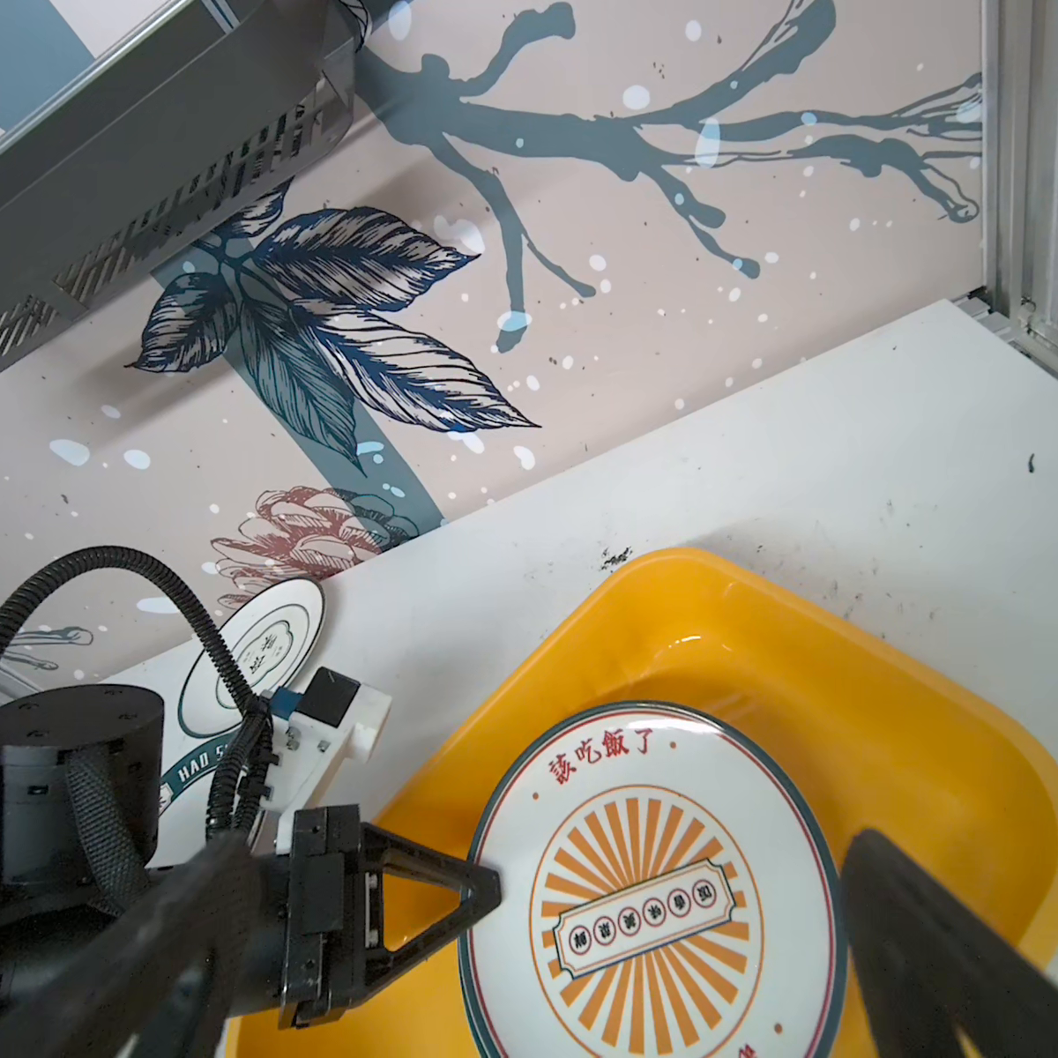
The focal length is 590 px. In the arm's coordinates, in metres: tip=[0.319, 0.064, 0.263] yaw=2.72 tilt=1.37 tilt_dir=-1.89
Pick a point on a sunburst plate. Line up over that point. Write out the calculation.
Sunburst plate: pixel (648, 897)
Where the gripper would land: below the image
Gap right in the image ≈ -0.054 m
Gap up in the image ≈ 0.076 m
Image right, in the arm's axes = (cos(yaw), sin(yaw)) = (cos(2.72), sin(2.72)) = (-0.912, 0.409)
Image up, in the arm's axes = (-sin(yaw), cos(yaw)) = (-0.409, -0.912)
Move = gap right × image right + gap up × image up = -0.054 × (-0.912, 0.409) + 0.076 × (-0.409, -0.912) = (0.018, -0.091) m
Goal = tip + move = (0.319, 0.064) + (0.018, -0.091) = (0.337, -0.027) m
Distance to move = √(0.018² + (-0.091)²) = 0.093 m
Lined up before moving (within 0.02 m)? 0.093 ≥ 0.02, so no
